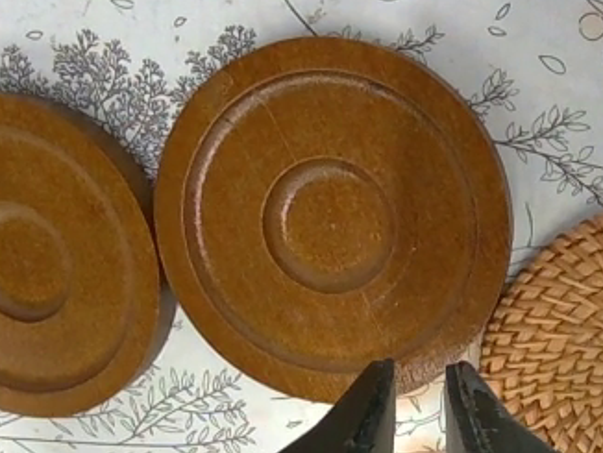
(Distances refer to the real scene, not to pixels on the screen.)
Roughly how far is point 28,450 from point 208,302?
107mm

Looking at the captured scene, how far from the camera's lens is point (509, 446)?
9.2 centimetres

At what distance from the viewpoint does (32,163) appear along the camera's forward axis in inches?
9.72

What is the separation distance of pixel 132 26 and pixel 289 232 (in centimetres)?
7.9

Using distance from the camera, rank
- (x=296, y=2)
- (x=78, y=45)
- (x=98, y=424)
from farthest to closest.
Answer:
1. (x=98, y=424)
2. (x=78, y=45)
3. (x=296, y=2)

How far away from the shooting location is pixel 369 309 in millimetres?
216

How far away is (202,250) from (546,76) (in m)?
0.12

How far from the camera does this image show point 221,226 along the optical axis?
0.23 metres

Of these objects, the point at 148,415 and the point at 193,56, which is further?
the point at 148,415

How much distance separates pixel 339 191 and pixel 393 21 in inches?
1.99

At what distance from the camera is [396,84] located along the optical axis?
20.0 centimetres

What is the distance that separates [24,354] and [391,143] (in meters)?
0.15

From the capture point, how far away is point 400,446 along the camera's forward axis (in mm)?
231

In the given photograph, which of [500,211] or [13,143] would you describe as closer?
[500,211]

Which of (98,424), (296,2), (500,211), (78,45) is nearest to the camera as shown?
(500,211)

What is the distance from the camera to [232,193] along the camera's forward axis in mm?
225

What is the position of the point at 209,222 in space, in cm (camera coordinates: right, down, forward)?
(-2.7, -0.1, 22.9)

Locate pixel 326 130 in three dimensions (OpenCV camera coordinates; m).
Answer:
(0.008, -0.027, 0.212)

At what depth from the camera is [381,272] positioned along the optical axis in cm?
21.4

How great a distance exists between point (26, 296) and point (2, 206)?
31 mm

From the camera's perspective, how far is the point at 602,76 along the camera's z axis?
191 mm

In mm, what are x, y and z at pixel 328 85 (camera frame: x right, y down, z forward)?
(8, -39, 209)
